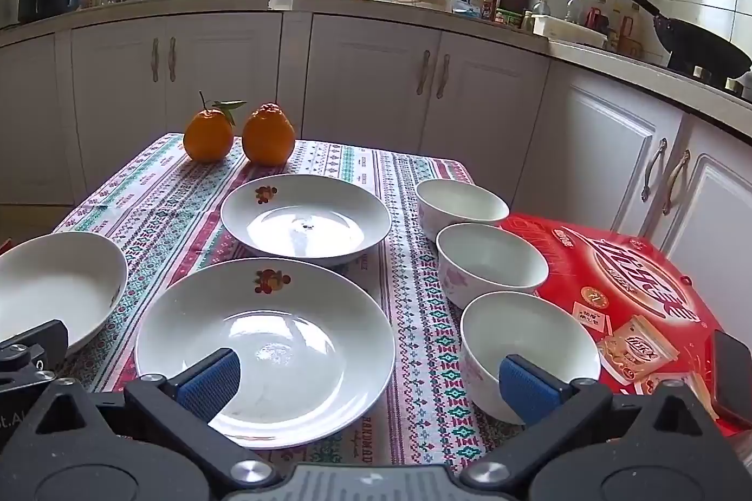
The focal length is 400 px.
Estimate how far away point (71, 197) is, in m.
1.233
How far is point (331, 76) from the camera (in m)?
1.113
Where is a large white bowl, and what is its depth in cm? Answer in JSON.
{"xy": [310, 340], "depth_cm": 30.5}
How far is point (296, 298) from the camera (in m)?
0.333
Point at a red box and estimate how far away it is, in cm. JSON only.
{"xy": [644, 316], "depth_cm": 42.1}
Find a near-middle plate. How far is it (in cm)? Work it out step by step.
Position in the image: (325, 221)
Opposite edges: (222, 204), (388, 231)
Apparent size = sqrt((388 - 222)**2 + (231 - 204)**2) = 168 px
True size ~ 18.1 cm
Depth = focal length * true size / apparent size = 400 * 18.1 / 168 = 43.1 cm
